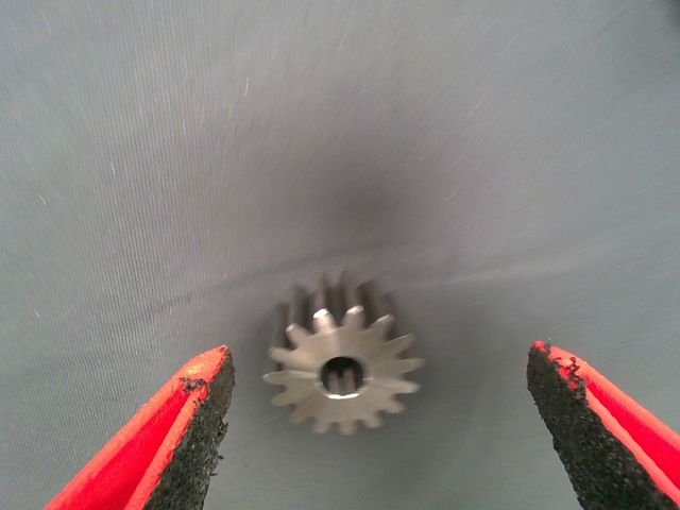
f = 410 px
how far the spot at [289, 460] from the larger gear at [342, 367]
(in centimeters) Answer in a sentence. -> The straight-line distance between the spot at [289, 460] and the larger gear at [342, 367] is 8cm.
What's the distance to the larger gear at [342, 367] from the camera position? (in centimeters) Answer in a sentence. -> Relative to the camera, the larger gear at [342, 367] sits at a depth of 14cm.
Is it more than 30cm from the camera to the spot at [301, 215]? Answer yes or no. -> no
Of the two, the spot at [660, 72] and the spot at [261, 429], which is closest to the camera? Answer in a sentence. -> The spot at [660, 72] and the spot at [261, 429] differ in depth, and the closer of them is the spot at [660, 72].
Which is at less depth: the spot at [289, 460] or the spot at [460, 56]? Answer in a sentence. -> Of the two, the spot at [289, 460] and the spot at [460, 56], the one nearest the camera is the spot at [460, 56].
